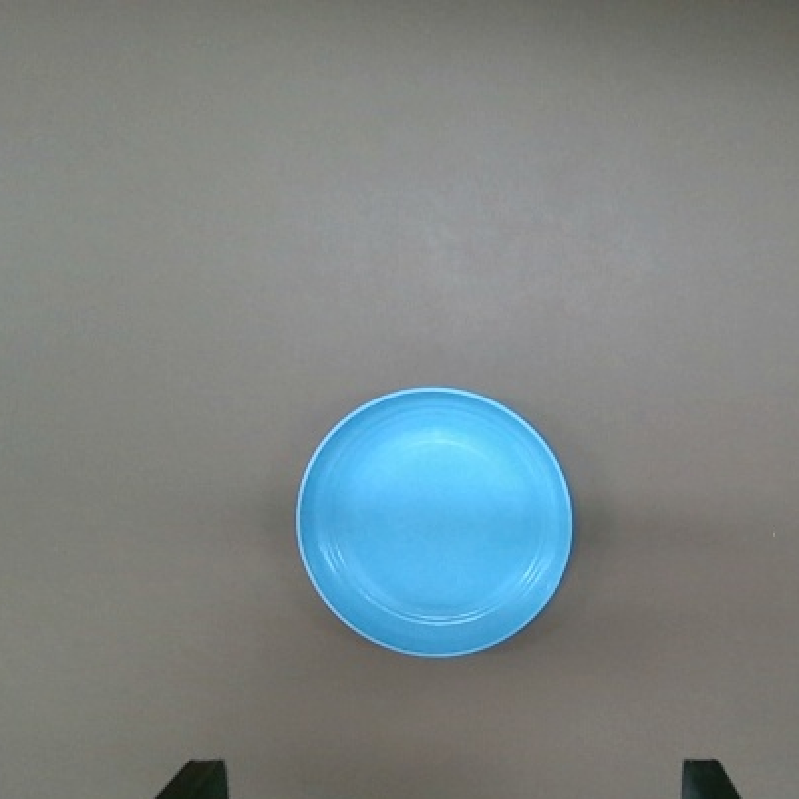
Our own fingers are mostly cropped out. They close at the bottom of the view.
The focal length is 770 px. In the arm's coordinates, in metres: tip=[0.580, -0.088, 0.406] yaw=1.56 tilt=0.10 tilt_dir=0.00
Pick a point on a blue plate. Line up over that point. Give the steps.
Blue plate: pixel (434, 515)
Where the gripper would land: (490, 465)
Error right in the image ≈ -0.043 m
Error up in the image ≈ -0.037 m
Image right, in the arm's axes = (cos(yaw), sin(yaw)) = (cos(1.56), sin(1.56)) = (0.011, 1.000)
Image up, in the arm's axes = (-sin(yaw), cos(yaw)) = (-1.000, 0.011)
Move = error right × image right + error up × image up = -0.043 × (0.011, 1.000) + (-0.037) × (-1.000, 0.011) = (0.037, -0.043) m
New position = tip + move = (0.580, -0.088) + (0.037, -0.043) = (0.617, -0.131) m
Length of the move = √(0.037² + (-0.043)²) = 0.057 m
Lined up to begin with (within 0.02 m)? 0.057 ≥ 0.02, so no
